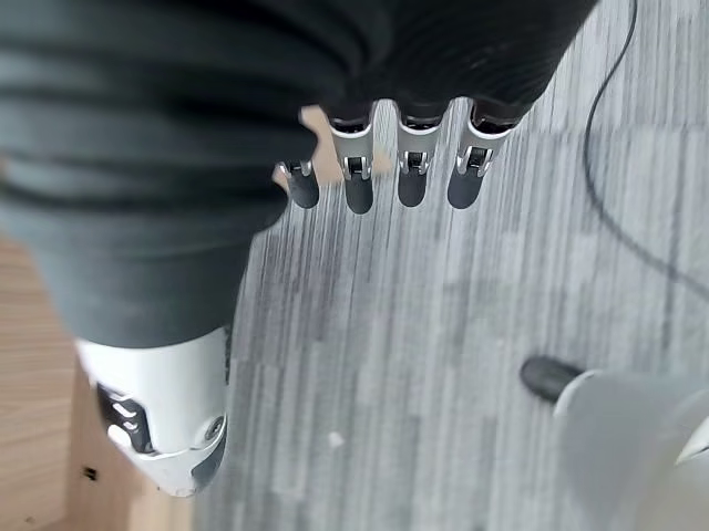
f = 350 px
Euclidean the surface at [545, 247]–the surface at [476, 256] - 10.4 centimeters
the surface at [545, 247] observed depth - 57.1 centimeters
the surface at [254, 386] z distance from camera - 75.5 centimeters
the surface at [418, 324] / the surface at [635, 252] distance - 34.0 centimeters
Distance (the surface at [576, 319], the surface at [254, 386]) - 61.3 centimeters
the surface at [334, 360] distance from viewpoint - 68.9 centimeters
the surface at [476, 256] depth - 60.9 centimeters
